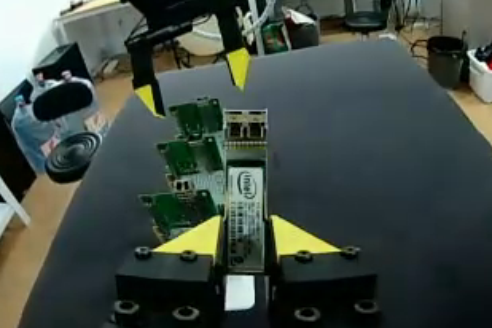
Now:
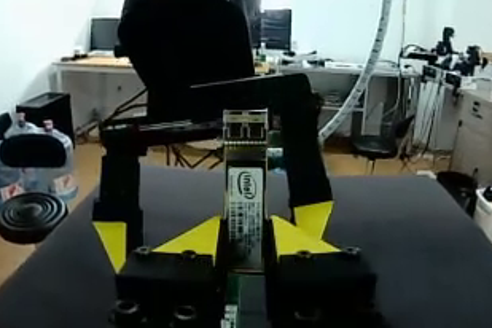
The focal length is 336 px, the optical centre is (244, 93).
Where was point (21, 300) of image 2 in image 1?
[94, 189]
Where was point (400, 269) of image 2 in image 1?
[356, 109]
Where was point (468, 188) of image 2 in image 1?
[459, 50]
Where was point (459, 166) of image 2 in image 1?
[448, 30]
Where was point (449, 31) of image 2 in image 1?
out of view
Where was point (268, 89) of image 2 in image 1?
[204, 0]
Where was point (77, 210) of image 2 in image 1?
[116, 121]
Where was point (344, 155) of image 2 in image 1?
[341, 34]
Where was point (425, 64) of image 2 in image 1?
out of view
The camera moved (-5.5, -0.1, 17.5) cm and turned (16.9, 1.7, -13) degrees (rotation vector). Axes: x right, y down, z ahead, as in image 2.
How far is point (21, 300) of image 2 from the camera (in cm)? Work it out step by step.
In image 1: (94, 189)
Lens distortion: too large to triangulate
Depth by eye ≈ 27.3 cm
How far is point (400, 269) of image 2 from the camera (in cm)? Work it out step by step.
In image 1: (356, 109)
Lens distortion: too large to triangulate
Depth by eye ≈ 37.2 cm
